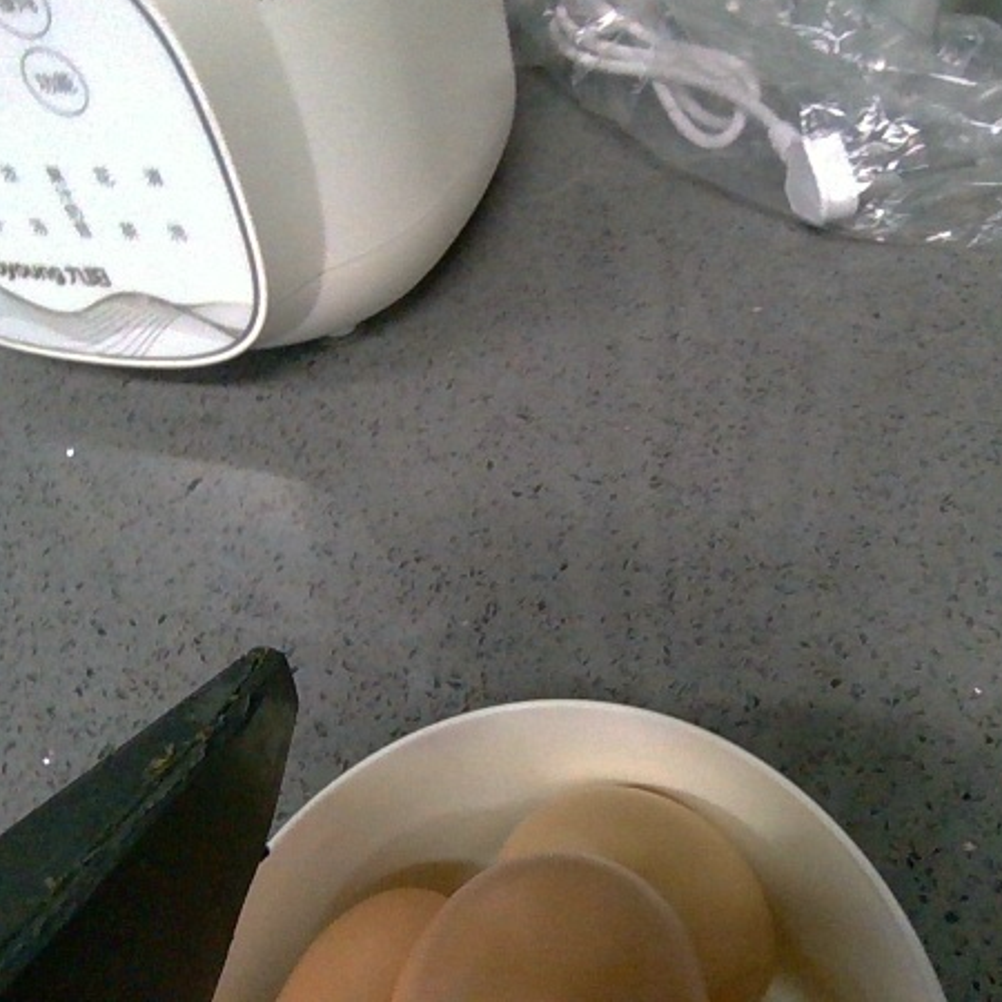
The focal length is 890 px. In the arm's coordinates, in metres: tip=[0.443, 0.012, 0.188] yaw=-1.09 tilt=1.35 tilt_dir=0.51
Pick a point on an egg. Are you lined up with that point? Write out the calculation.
Egg: at (640, 829)
Where the gripper would land, going straight down: (662, 895)
Offset right in the picture ≈ -0.003 m
Offset up in the picture ≈ 0.011 m
Picture right, in the arm's axes = (cos(yaw), sin(yaw)) = (cos(-1.09), sin(-1.09)) = (0.462, -0.887)
Picture up, in the arm's axes = (-sin(yaw), cos(yaw)) = (0.887, 0.462)
Move = offset right × picture right + offset up × picture up = -0.003 × (0.462, -0.887) + 0.011 × (0.887, 0.462) = (0.008, 0.008) m
New position = tip + move = (0.443, 0.012) + (0.008, 0.008) = (0.451, 0.020) m
Distance to move = √(0.008² + 0.008²) = 0.011 m
Lined up (within 0.02 m)? 0.011 < 0.02, so yes
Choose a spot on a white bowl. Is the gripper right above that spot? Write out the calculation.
White bowl: at (426, 807)
Where the gripper would land, going straight down: (662, 895)
Offset right in the picture ≈ -0.042 m
Offset up in the picture ≈ 0.020 m
Picture right, in the arm's axes = (cos(yaw), sin(yaw)) = (cos(-1.09), sin(-1.09)) = (0.462, -0.887)
Picture up, in the arm's axes = (-sin(yaw), cos(yaw)) = (0.887, 0.462)
Move = offset right × picture right + offset up × picture up = -0.042 × (0.462, -0.887) + 0.020 × (0.887, 0.462) = (-0.002, 0.046) m
New position = tip + move = (0.443, 0.012) + (-0.002, 0.046) = (0.441, 0.058) m
Distance to move = √((-0.002)² + 0.046²) = 0.046 m
Lined up (within 0.02 m)? 0.046 ≥ 0.02, so no
